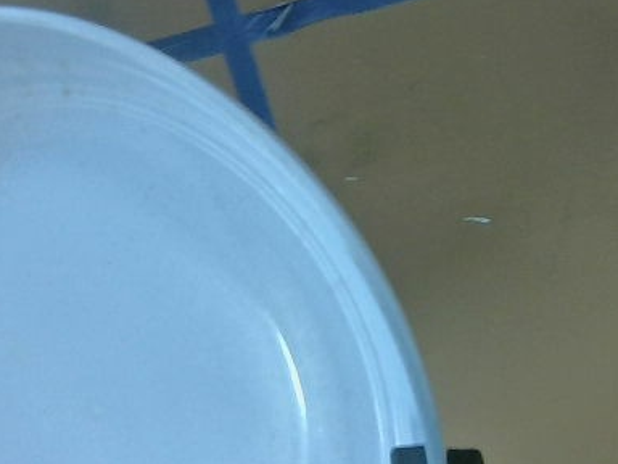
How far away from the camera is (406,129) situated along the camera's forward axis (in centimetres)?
25.5

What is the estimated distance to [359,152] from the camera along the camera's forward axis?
26.0 cm

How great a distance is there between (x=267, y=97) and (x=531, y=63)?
0.090 meters

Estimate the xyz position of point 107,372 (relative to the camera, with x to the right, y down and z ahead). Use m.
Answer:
(-0.053, 0.037, 0.204)

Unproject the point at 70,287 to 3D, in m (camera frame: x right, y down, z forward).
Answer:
(-0.061, 0.014, 0.201)

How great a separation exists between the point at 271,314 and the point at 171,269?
0.028 m

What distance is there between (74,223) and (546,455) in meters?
0.193

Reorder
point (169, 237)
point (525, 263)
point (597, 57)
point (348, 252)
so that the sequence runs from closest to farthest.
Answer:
1. point (348, 252)
2. point (169, 237)
3. point (597, 57)
4. point (525, 263)

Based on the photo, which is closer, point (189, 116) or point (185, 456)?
point (189, 116)

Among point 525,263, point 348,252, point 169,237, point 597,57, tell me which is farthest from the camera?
point 525,263

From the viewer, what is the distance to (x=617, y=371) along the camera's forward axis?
0.873 ft

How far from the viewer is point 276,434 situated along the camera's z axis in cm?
19.3

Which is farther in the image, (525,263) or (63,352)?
(525,263)

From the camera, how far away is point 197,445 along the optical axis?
201 mm

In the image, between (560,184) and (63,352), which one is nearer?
(63,352)

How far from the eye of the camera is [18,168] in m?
0.192

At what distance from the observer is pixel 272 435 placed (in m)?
0.194

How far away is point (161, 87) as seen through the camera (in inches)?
6.68

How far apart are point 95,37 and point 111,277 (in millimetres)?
60

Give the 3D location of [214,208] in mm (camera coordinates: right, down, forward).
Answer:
(-22, -6, 180)

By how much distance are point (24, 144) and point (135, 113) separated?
0.033 m

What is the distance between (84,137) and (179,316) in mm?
49

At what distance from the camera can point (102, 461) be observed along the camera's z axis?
0.212m
